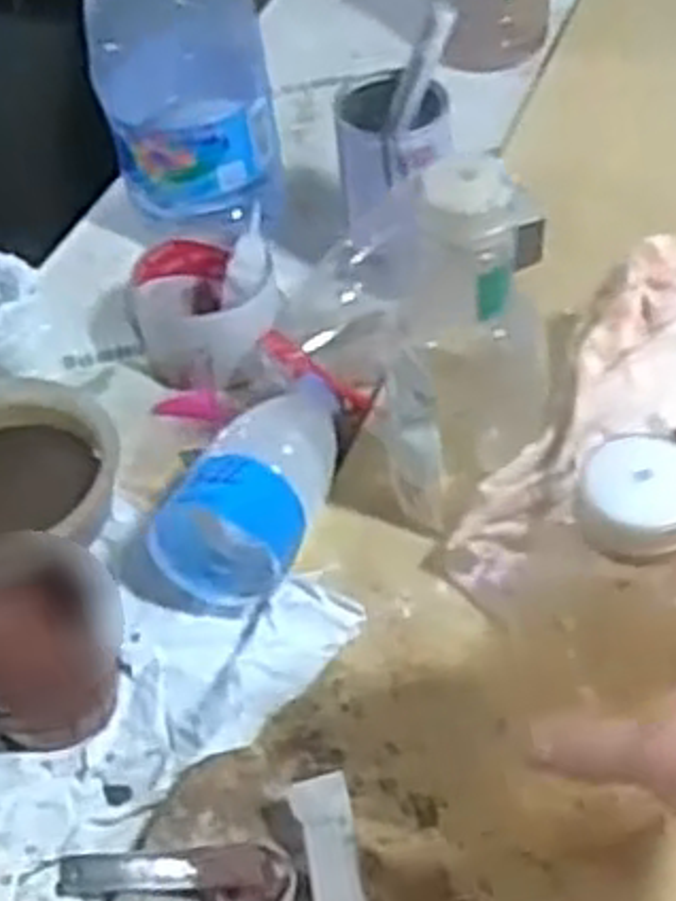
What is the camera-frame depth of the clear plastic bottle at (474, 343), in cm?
60.2
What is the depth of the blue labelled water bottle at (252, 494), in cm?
66.1
